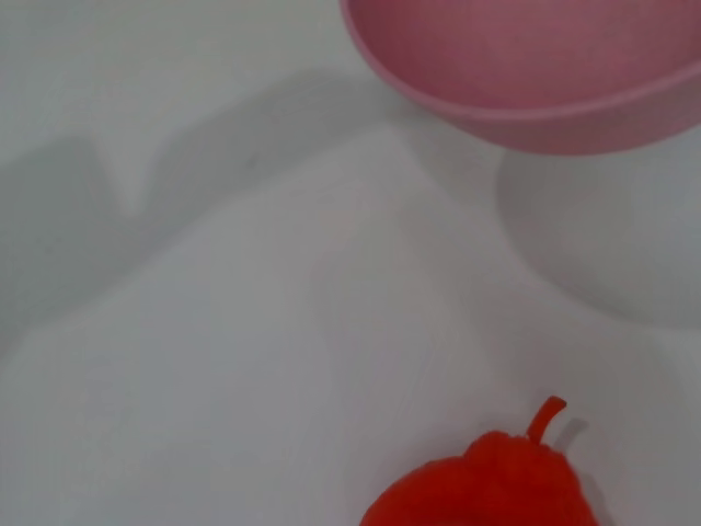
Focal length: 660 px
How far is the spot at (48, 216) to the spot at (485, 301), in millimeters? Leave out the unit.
209

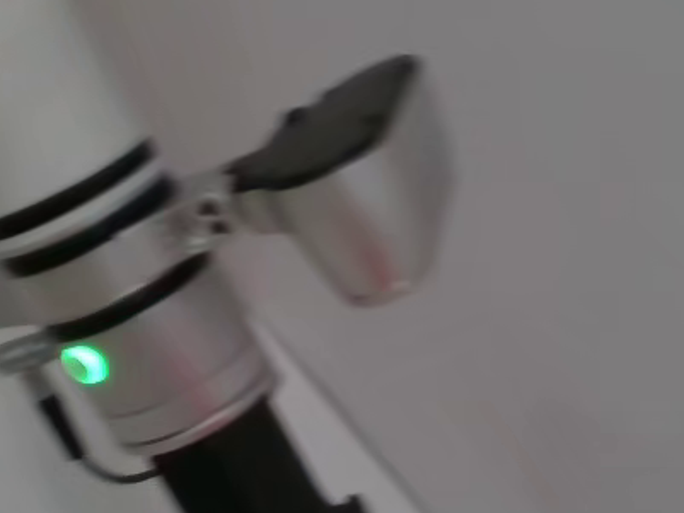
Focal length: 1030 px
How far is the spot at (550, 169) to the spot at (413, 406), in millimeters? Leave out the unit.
199

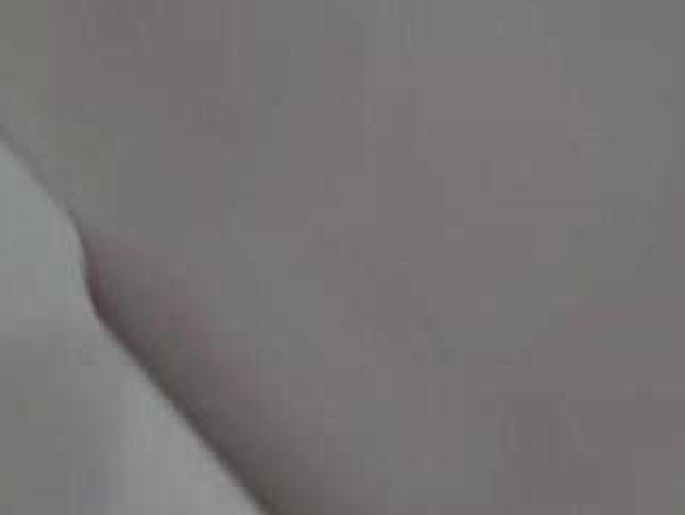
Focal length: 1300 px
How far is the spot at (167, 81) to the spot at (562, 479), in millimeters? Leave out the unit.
217

